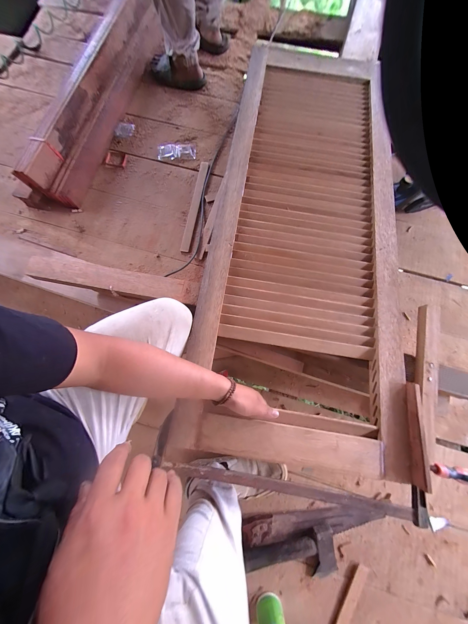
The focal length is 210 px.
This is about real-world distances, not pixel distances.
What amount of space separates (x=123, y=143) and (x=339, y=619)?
5.322ft

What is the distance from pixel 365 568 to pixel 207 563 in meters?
0.57

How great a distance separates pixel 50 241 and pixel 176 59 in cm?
83.1

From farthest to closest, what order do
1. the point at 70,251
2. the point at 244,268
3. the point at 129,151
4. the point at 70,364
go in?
1. the point at 129,151
2. the point at 70,251
3. the point at 244,268
4. the point at 70,364

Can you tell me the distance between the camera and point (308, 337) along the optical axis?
0.50 metres

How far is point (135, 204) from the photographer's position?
772 millimetres

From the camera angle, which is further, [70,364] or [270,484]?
[270,484]

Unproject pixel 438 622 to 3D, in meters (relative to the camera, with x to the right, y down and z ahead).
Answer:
(0.512, 0.779, 0.514)

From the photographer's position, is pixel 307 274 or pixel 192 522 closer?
pixel 192 522

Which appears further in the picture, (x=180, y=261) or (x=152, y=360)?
(x=180, y=261)

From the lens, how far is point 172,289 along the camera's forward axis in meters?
0.52

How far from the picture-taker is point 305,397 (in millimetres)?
635

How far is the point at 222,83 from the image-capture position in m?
0.91

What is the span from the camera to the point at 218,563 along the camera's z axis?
11.57 inches

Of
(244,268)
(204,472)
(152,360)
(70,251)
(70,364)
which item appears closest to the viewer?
(70,364)

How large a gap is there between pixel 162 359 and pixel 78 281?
367 mm

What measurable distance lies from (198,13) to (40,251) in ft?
3.42

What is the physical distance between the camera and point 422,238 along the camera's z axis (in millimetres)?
748

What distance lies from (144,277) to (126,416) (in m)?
0.32

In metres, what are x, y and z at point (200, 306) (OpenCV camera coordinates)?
(-0.081, -0.013, 0.494)

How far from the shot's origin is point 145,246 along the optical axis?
2.408 feet

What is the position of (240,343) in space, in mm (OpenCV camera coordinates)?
(18, 84, 545)

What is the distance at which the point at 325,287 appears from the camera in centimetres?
53.0
